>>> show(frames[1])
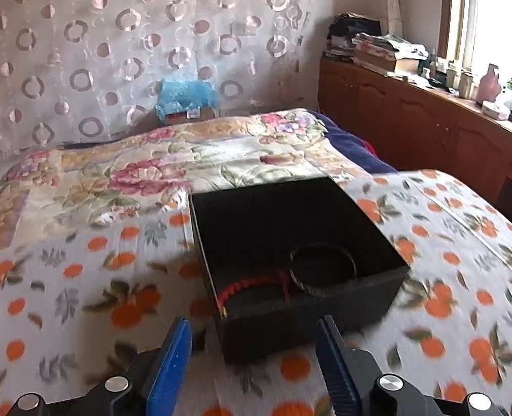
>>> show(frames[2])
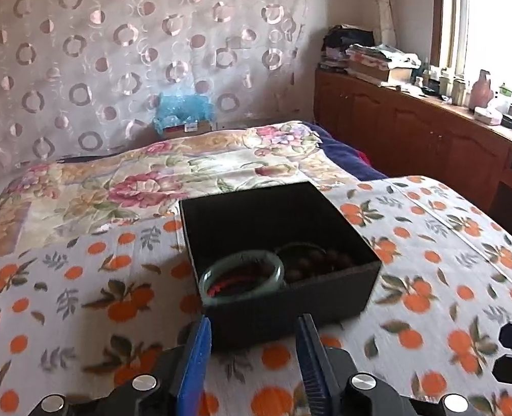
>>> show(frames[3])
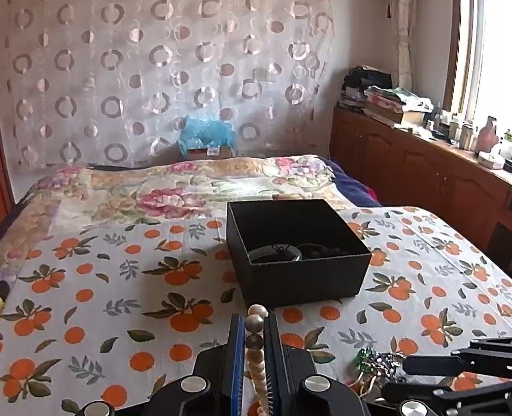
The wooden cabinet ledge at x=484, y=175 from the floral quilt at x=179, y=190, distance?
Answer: 137.2 cm
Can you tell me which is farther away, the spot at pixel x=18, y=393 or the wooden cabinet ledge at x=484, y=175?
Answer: The wooden cabinet ledge at x=484, y=175
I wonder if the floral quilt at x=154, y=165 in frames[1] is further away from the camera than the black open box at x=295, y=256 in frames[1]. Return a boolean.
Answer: True
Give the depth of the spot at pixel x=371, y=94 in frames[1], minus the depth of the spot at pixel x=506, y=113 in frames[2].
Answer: 54.5 cm
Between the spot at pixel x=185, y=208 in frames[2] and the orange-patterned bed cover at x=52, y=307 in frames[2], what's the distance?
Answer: 15.8 cm
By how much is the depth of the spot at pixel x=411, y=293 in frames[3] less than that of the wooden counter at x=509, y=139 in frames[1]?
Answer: 62.2 cm
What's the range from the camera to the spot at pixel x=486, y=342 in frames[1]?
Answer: 19.0 cm
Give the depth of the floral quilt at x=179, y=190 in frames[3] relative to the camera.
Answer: 125.3 cm
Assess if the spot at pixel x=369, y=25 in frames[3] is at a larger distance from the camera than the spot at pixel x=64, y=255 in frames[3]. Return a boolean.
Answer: True
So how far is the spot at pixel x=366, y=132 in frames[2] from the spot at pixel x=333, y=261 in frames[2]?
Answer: 177.1 cm
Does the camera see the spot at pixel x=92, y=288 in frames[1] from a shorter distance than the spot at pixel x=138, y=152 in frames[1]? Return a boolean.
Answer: True
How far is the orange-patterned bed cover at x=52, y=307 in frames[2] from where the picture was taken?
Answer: 23.2 cm
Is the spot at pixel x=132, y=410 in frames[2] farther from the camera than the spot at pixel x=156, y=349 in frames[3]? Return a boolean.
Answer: False
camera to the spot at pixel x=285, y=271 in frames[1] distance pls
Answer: 25.3 cm
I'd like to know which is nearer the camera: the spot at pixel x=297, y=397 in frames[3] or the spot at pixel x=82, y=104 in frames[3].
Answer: The spot at pixel x=297, y=397 in frames[3]
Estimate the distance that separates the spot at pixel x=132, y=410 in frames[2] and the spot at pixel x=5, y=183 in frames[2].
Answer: 230.4 cm
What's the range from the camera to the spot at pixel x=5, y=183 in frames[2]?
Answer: 162.3 cm
